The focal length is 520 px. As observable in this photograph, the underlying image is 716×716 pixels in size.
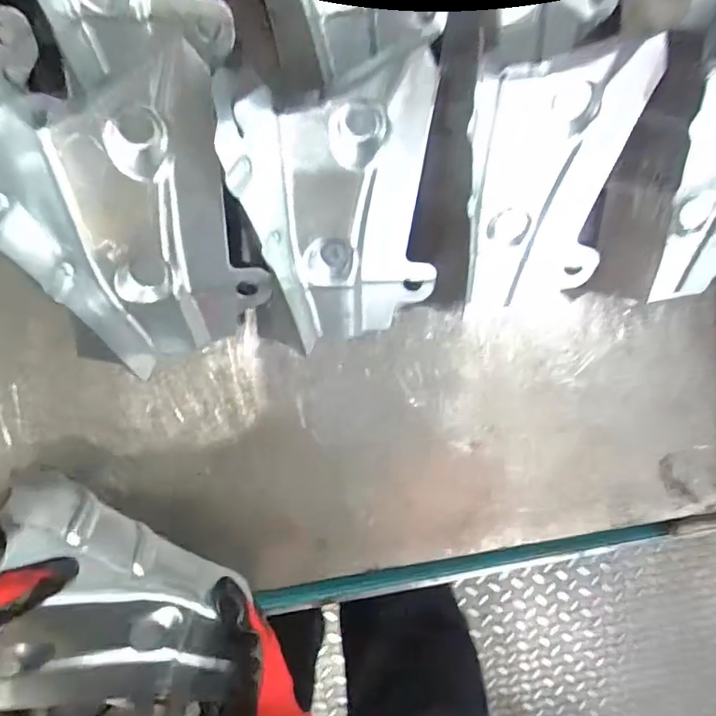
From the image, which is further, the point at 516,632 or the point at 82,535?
the point at 516,632

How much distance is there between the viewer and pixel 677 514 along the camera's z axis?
0.529 metres

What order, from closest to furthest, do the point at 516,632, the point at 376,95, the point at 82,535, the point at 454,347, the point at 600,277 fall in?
the point at 376,95, the point at 82,535, the point at 600,277, the point at 454,347, the point at 516,632

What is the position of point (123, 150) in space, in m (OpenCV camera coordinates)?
(-0.138, -0.122, 0.306)

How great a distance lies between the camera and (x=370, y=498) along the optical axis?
515mm

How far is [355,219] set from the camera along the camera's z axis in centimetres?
36.7

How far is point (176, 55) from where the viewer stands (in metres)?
0.282

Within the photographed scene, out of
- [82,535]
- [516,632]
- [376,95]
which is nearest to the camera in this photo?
[376,95]

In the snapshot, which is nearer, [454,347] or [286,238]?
[286,238]

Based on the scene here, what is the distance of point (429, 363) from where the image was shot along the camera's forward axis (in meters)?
0.491

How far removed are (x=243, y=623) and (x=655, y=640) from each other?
98.1 cm

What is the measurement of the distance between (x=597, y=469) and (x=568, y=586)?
49.3cm

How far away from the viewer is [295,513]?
20.18 inches

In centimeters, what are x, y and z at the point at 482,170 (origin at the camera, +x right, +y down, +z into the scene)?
(9.0, -13.5, 37.4)

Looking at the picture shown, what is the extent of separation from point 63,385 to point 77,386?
0.036 ft

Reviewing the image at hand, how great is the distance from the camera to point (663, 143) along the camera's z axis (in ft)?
1.176

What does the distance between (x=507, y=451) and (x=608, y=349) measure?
139 mm

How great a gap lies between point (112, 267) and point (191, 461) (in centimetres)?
20.4

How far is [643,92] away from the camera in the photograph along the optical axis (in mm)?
349

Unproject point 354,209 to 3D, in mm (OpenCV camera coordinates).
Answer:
(-2, -104, 364)

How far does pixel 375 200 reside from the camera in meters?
0.362

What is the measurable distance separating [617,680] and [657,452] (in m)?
0.684
